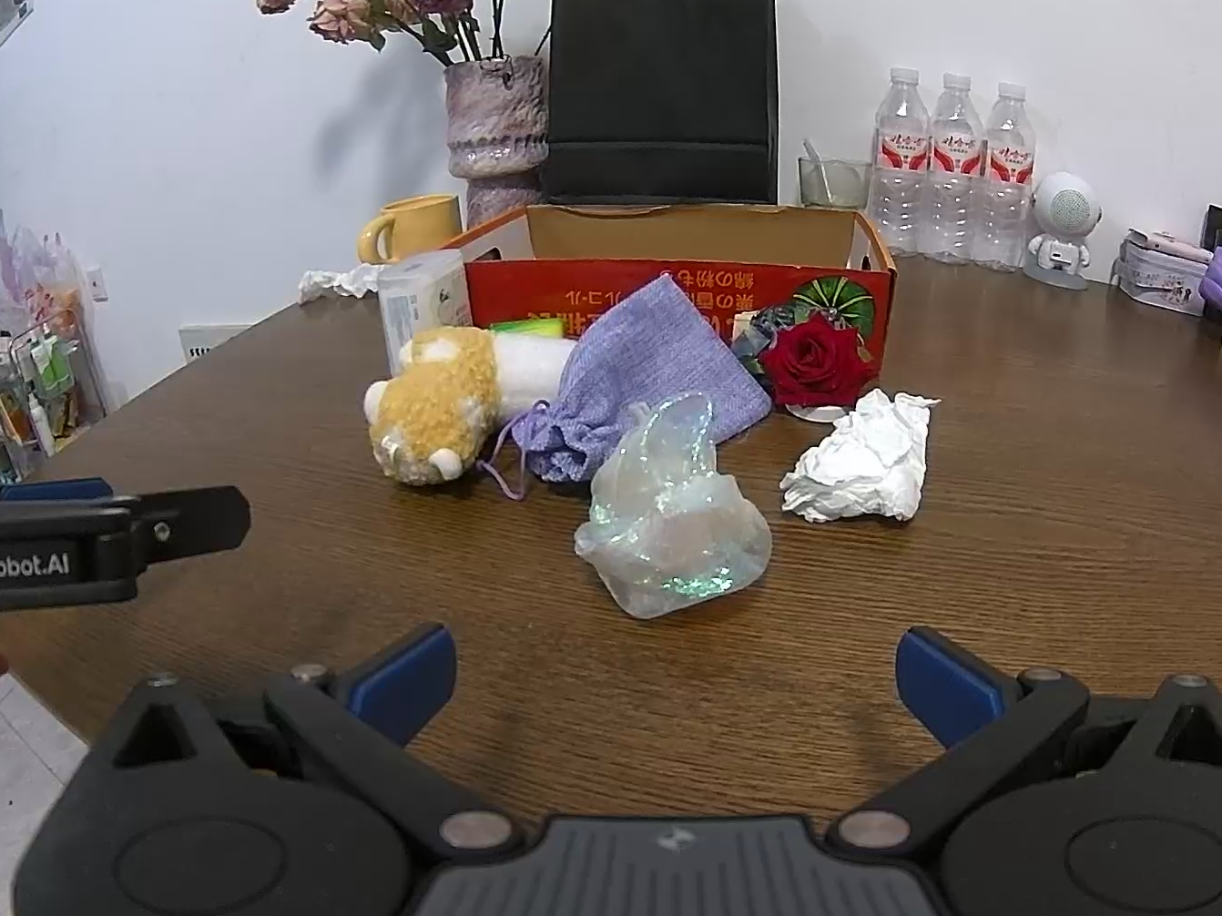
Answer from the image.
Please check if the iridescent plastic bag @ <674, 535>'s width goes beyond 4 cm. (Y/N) Y
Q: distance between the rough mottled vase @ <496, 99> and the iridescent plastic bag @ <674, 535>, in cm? 68.1 cm
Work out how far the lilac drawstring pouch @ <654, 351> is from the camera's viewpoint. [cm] 35.5 cm
